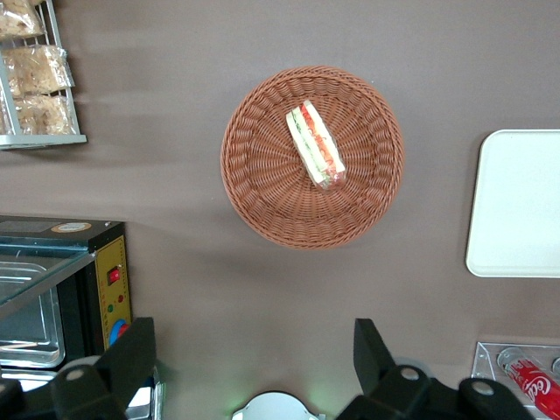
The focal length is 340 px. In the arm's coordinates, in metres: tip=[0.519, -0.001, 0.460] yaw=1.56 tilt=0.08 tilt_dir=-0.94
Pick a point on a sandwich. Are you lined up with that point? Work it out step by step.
Sandwich: pixel (315, 144)
Spot straight below the gripper: (289, 190)
Error right in the image ≈ 0.041 m
Error up in the image ≈ 0.080 m
Image right, in the arm's axes = (cos(yaw), sin(yaw)) = (cos(1.56), sin(1.56)) = (0.011, 1.000)
Image up, in the arm's axes = (-sin(yaw), cos(yaw)) = (-1.000, 0.011)
Move = error right * image right + error up * image up = 0.041 * (0.011, 1.000) + 0.080 * (-1.000, 0.011) = (-0.080, 0.042) m
New position = tip + move = (0.519, -0.001) + (-0.080, 0.042) = (0.439, 0.041) m
Length of the move = sqrt((-0.080)^2 + 0.042^2) = 0.090 m
Lined up (within 0.02 m)? 0.090 >= 0.02, so no
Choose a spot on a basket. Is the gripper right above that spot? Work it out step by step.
Basket: pixel (254, 185)
Spot straight below the gripper: (289, 190)
Error right in the image ≈ -0.062 m
Error up in the image ≈ 0.010 m
Image right, in the arm's axes = (cos(yaw), sin(yaw)) = (cos(1.56), sin(1.56)) = (0.011, 1.000)
Image up, in the arm's axes = (-sin(yaw), cos(yaw)) = (-1.000, 0.011)
Move = error right * image right + error up * image up = -0.062 * (0.011, 1.000) + 0.010 * (-1.000, 0.011) = (-0.011, -0.062) m
New position = tip + move = (0.519, -0.001) + (-0.011, -0.062) = (0.508, -0.063) m
Length of the move = sqrt((-0.011)^2 + (-0.062)^2) = 0.063 m
Lined up (within 0.02 m)? 0.063 >= 0.02, so no
